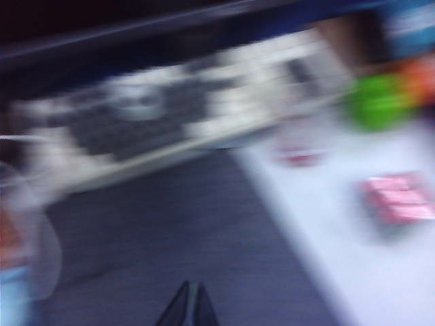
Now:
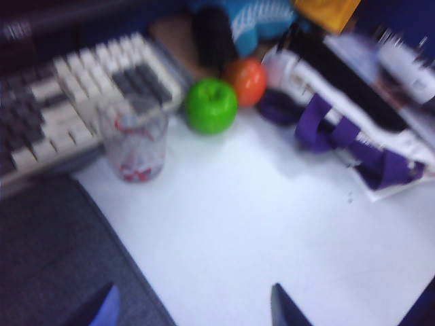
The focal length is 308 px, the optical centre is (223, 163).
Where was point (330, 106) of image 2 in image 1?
out of view
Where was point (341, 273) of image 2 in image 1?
out of view
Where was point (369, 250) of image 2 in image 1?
out of view
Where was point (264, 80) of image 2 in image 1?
out of view
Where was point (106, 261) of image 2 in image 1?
[267, 234]
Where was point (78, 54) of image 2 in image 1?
[249, 44]
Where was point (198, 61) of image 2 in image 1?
[360, 55]
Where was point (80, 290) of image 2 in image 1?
[243, 256]
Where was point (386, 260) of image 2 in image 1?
out of view
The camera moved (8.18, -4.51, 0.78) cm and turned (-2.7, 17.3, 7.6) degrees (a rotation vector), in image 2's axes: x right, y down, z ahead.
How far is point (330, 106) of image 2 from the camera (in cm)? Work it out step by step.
Same point in image 1: out of view, so can't triangulate
Depth by eye ~ 46.6 cm
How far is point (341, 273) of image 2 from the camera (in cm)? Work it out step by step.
Same point in image 1: out of view, so can't triangulate
Depth by eye ~ 40.8 cm
